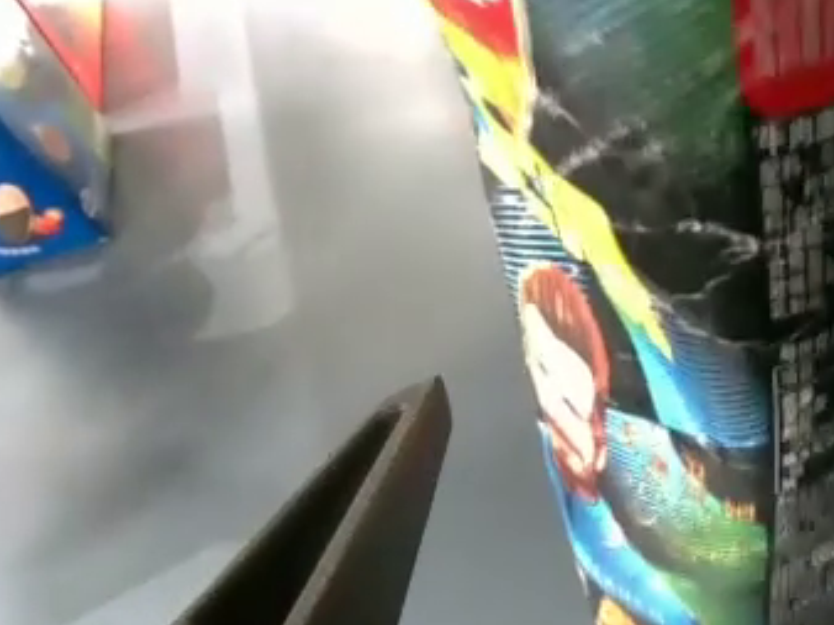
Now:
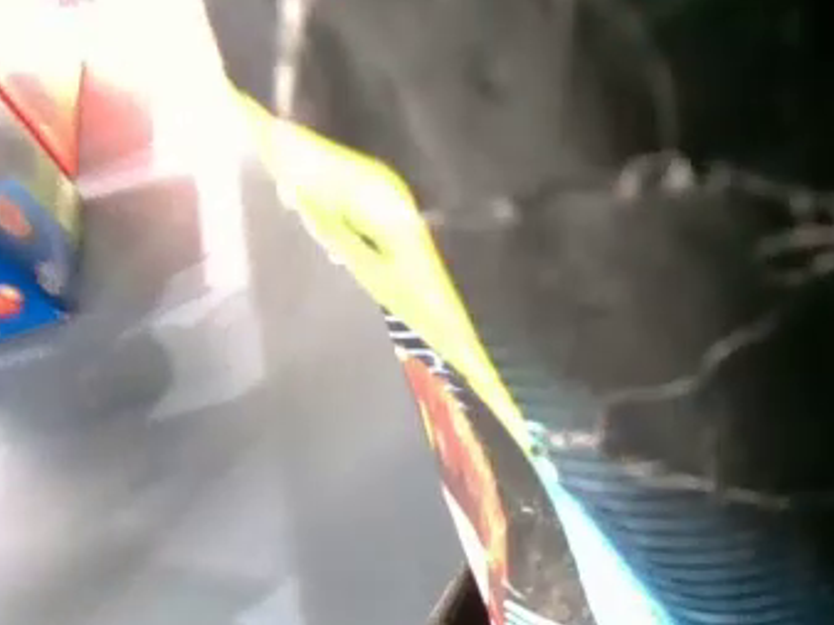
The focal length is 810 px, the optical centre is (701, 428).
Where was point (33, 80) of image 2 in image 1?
[61, 13]
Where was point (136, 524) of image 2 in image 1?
[181, 431]
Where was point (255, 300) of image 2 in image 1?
[283, 234]
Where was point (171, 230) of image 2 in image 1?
[200, 167]
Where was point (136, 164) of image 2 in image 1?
[162, 102]
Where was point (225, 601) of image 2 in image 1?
[267, 499]
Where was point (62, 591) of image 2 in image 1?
[116, 487]
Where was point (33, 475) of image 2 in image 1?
[82, 385]
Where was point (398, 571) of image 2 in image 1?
hidden
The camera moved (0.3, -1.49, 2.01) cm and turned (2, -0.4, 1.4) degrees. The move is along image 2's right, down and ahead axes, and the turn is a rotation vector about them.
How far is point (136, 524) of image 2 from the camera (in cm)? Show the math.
Match in image 1: (181, 431)
Lens distortion: small
With the camera's turn undone = (181, 431) rotated by (-2, 0.4, -1.4) degrees = (189, 472)
Shift in x = 189 - 136 = 53 px
Pixels from centre = 189 - 701 = -512 px
Depth = (focal length · move right - pixels from centre · move ahead) / shift = (810 · 0.3 - (-512) · 2.01) / 53 = (243 - (-1029.12)) / 53 = 1272.12 / 53 = 24.0 cm
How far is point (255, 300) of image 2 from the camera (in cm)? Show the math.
Match in image 1: (283, 234)
Lens distortion: small
With the camera's turn undone = (283, 234) rotated by (-2, 0.4, -1.4) degrees = (289, 274)
Shift in x = 289 - 255 = 34 px
Pixels from centre = 289 - 701 = -412 px
Depth = (focal length · move right - pixels from centre · move ahead) / shift = (810 · 0.3 - (-412) · 2.01) / 34 = (243 - (-828.12)) / 34 = 1071.12 / 34 = 31.5 cm
